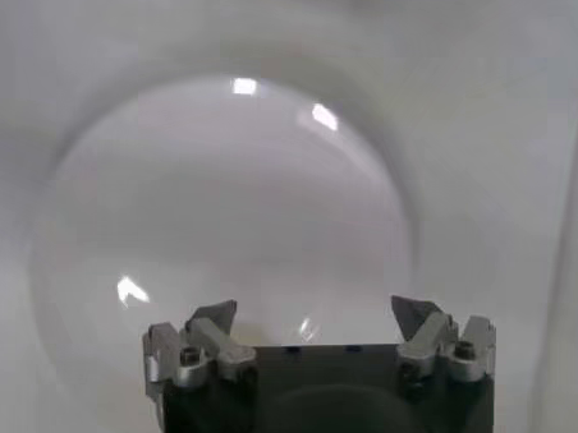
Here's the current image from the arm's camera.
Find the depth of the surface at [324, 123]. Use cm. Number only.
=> 36.5
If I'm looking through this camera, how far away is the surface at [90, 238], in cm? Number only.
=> 34.9
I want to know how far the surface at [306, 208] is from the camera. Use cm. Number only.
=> 37.6
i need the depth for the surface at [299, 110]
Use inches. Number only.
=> 14.3
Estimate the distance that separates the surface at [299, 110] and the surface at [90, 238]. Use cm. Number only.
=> 20.4
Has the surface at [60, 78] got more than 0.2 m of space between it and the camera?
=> yes
